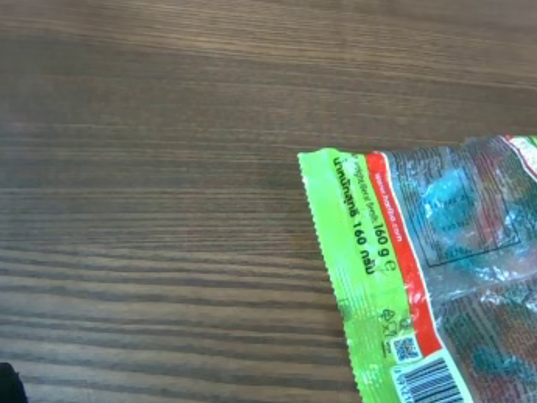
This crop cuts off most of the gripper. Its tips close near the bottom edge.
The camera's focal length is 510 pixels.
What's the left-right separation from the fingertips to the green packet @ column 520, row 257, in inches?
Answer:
Right by 3.8 inches.
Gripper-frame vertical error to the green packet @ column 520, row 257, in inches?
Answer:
Down by 1.5 inches.
